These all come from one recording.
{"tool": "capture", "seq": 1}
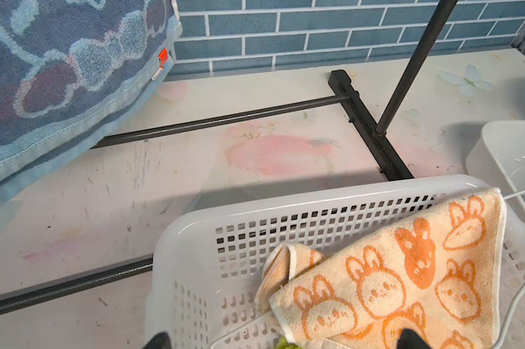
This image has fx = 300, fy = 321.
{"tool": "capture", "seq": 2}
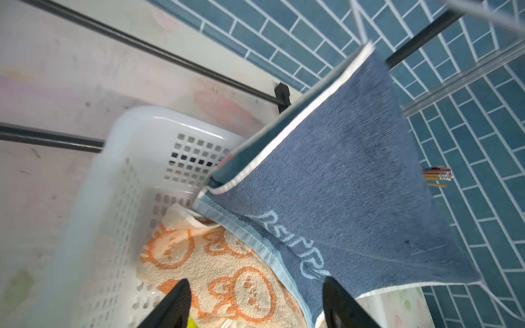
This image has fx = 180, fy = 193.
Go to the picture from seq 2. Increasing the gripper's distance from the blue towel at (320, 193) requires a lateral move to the left.
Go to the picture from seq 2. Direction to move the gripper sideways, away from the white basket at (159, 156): right.
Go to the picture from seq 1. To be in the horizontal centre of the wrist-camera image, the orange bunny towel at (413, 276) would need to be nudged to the left.
